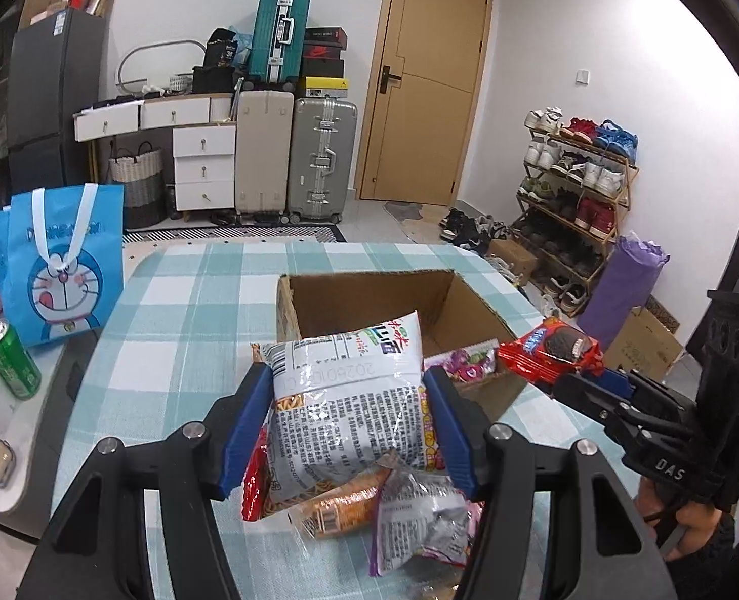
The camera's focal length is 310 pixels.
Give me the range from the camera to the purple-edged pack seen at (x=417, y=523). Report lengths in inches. 7.8
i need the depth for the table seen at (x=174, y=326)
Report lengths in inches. 16.8
